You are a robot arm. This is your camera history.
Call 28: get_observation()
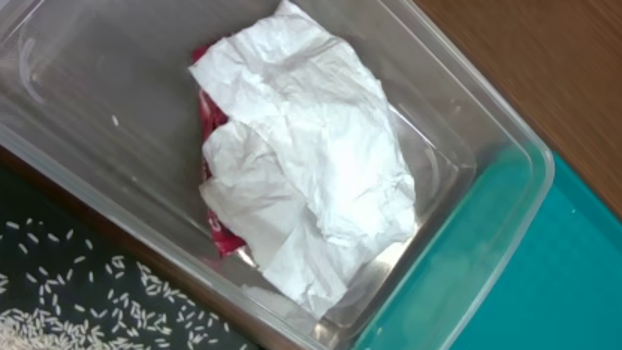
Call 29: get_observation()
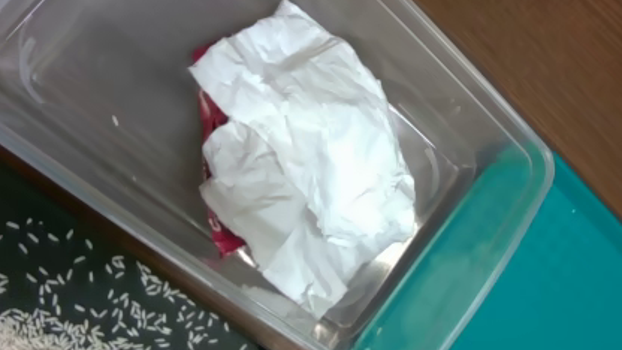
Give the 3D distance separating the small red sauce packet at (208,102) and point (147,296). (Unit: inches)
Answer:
About 5.4 inches
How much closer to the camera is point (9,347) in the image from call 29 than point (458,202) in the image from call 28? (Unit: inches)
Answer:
2.4 inches
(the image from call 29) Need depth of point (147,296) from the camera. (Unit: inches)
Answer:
About 13.2 inches
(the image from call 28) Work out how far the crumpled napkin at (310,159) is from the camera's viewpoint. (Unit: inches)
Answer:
About 12.1 inches
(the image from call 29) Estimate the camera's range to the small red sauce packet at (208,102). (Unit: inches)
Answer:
About 12.0 inches
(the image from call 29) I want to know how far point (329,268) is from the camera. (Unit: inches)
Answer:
About 13.2 inches
